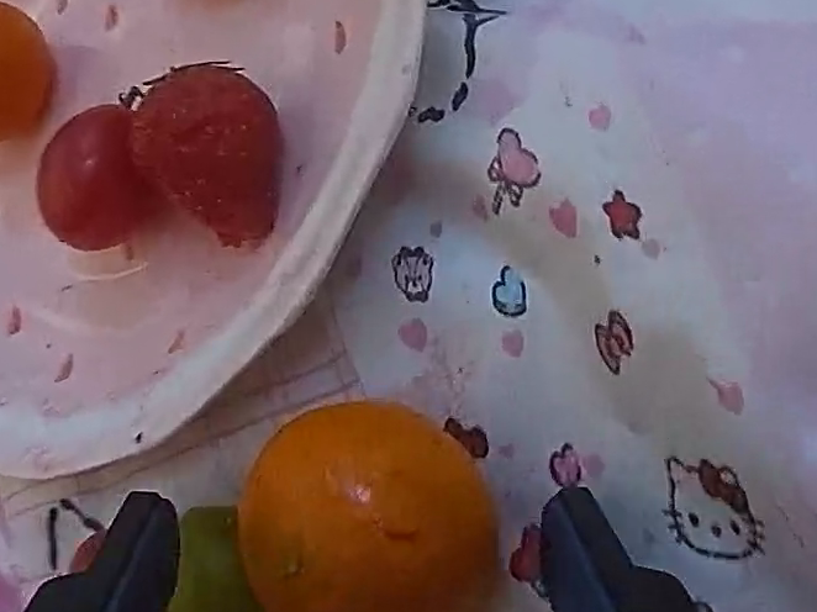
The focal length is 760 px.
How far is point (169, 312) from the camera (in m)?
0.167
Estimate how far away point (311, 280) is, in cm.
12.5
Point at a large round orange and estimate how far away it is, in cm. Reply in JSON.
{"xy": [373, 529], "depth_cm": 10.8}
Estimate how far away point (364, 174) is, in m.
0.124
